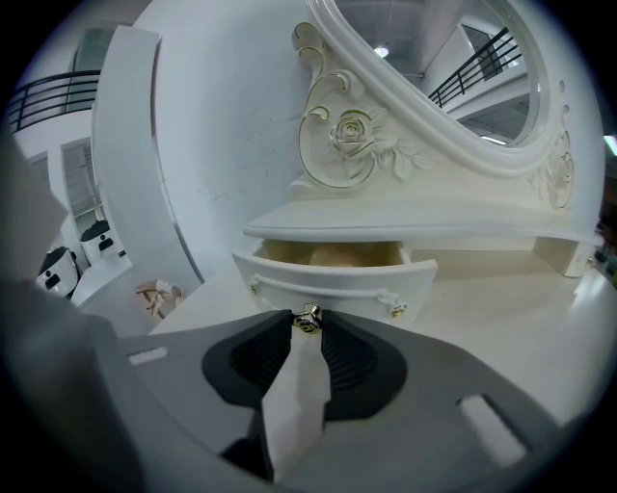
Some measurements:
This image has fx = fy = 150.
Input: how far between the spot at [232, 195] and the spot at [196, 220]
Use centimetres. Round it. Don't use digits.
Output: Twenty-six centimetres.
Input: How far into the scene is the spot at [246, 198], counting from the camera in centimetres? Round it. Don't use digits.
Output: Thirty-six centimetres.
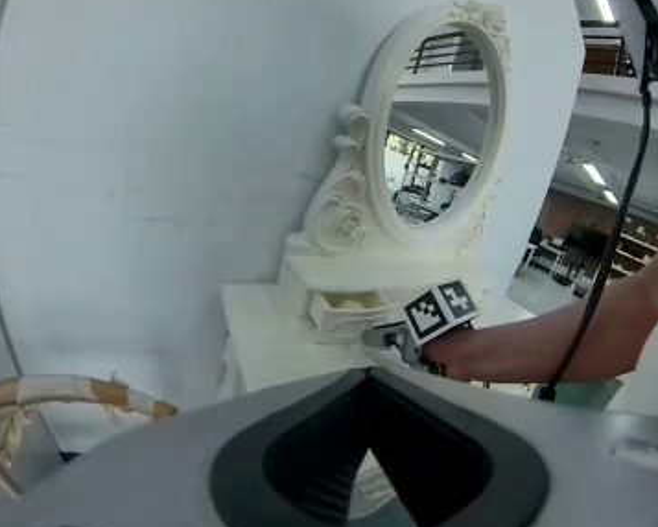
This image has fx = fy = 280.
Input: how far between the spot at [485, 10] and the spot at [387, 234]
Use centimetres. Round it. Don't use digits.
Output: Sixty-eight centimetres.
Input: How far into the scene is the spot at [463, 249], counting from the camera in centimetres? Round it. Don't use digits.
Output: Ninety-two centimetres.
